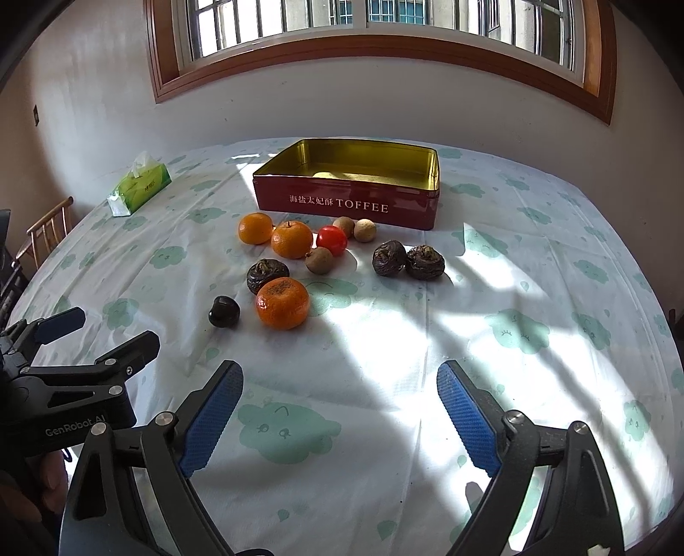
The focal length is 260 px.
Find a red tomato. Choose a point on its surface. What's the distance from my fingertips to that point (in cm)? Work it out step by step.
Where the fingertips would meet: pixel (343, 362), depth: about 12.9 cm
Red tomato: pixel (331, 240), depth: about 24.8 cm
Ahead = object depth - fingertip depth = 24.8 - 12.9 = 11.9 cm
Right of the fingertips: about -1.0 cm
Down from the fingertips: about -8.4 cm
Straight-line distance = sqrt(ahead^2 + right^2 + down^2) = sqrt(11.9^2 + (-1.0)^2 + (-8.4)^2) = 14.6 cm
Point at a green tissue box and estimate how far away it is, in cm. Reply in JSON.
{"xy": [139, 188], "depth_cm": 38.8}
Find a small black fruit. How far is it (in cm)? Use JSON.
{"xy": [223, 311], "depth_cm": 19.8}
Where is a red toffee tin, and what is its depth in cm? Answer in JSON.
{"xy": [346, 201], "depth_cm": 29.1}
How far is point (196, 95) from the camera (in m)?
0.620
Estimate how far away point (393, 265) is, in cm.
22.5
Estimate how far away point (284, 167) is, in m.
0.390
